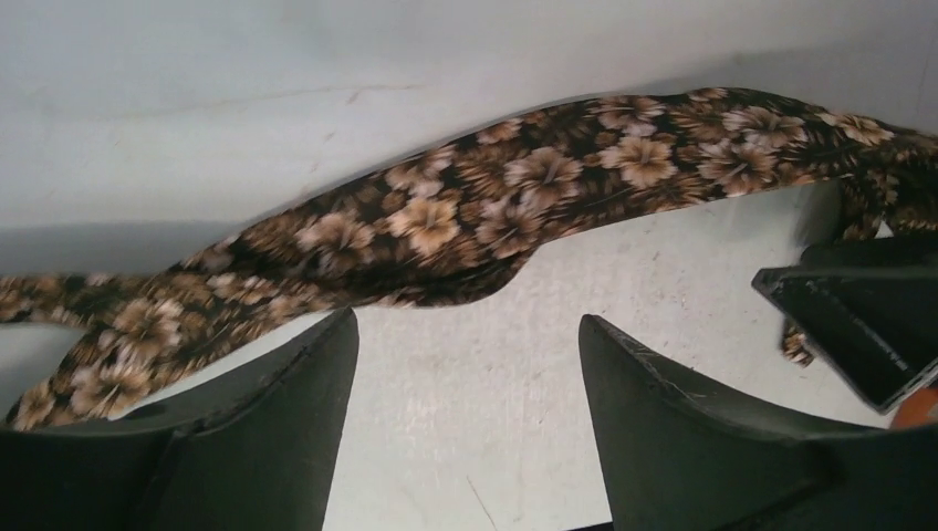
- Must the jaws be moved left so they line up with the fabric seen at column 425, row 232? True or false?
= True.
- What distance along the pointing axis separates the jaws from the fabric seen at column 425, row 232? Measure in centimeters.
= 6.7
